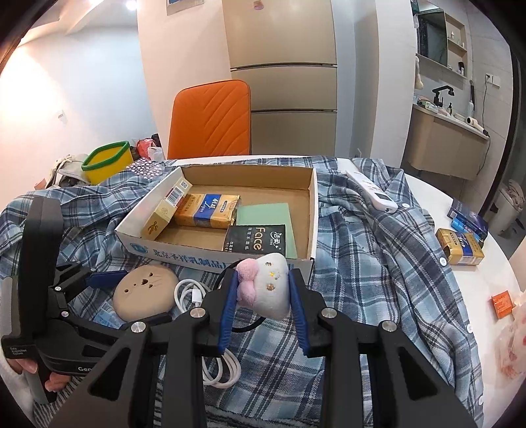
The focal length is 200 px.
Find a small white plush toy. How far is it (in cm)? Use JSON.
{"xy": [263, 291], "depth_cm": 10.8}
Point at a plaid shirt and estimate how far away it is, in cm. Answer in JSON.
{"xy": [378, 269], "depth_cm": 19.1}
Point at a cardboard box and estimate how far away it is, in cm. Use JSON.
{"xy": [242, 178], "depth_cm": 33.3}
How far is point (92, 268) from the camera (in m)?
0.209
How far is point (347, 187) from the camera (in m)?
0.303
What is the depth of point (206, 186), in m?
0.349
